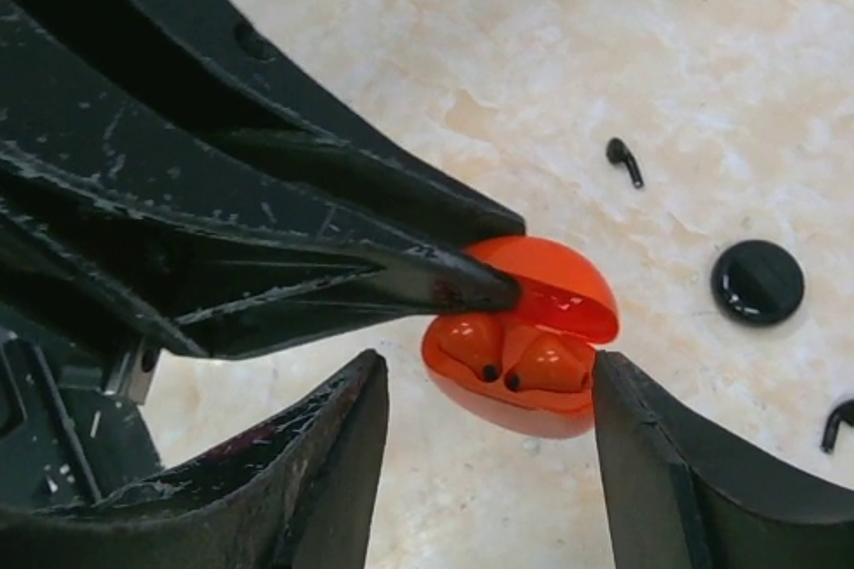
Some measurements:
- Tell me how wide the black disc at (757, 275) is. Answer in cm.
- 4.8 centimeters.
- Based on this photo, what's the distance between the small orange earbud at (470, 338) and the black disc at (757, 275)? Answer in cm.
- 23.9 centimeters.
